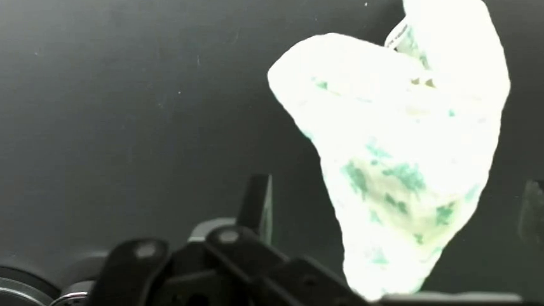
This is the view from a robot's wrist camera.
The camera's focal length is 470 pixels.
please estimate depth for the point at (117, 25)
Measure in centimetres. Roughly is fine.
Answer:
34 cm.
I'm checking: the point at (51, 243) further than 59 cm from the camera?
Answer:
Nope.
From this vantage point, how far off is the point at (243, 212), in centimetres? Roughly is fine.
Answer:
13 cm.
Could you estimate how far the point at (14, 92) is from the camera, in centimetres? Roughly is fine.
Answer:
37 cm.
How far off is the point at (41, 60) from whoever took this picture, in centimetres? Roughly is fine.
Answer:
36 cm.
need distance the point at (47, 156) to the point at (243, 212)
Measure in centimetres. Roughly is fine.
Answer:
31 cm.
